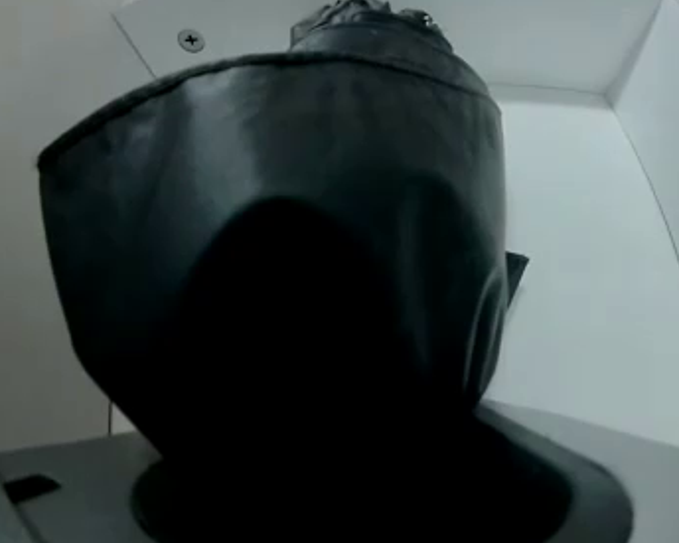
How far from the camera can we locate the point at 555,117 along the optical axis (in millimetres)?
126

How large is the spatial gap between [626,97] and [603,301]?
4.85 inches

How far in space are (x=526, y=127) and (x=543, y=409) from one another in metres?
0.135

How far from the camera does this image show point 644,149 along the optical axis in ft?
0.340

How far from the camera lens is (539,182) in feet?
0.386

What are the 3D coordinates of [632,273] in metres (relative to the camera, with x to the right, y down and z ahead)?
(0.130, 0.002, 0.097)

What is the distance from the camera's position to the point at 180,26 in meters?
0.111

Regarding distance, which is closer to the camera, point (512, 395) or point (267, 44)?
point (512, 395)

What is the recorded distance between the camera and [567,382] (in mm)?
92

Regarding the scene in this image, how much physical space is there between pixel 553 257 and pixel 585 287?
19 millimetres

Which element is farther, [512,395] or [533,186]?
[533,186]

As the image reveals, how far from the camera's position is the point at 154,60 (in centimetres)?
12.8

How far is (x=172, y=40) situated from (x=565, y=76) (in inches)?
8.11

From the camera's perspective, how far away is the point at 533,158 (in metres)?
0.122

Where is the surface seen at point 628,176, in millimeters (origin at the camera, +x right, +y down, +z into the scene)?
(149, -49, 109)

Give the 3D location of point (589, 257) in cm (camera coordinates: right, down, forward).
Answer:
(10.8, -0.5, 10.4)

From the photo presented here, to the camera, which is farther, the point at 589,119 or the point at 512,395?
the point at 589,119

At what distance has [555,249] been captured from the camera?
10.8 cm

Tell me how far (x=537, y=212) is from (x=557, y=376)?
0.070 m

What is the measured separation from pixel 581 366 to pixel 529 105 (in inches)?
5.32

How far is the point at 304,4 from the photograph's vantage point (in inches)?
4.03
